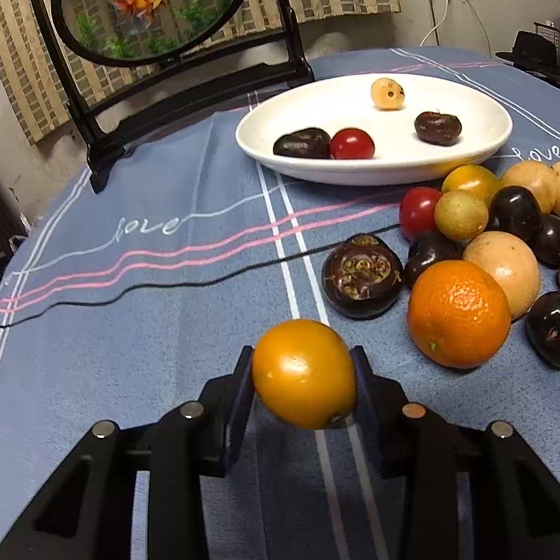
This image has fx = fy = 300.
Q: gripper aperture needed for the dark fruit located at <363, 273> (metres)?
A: 0.040 metres
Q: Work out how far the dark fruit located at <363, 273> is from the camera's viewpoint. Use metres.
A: 0.138 metres
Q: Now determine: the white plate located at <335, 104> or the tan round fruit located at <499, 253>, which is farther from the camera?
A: the white plate
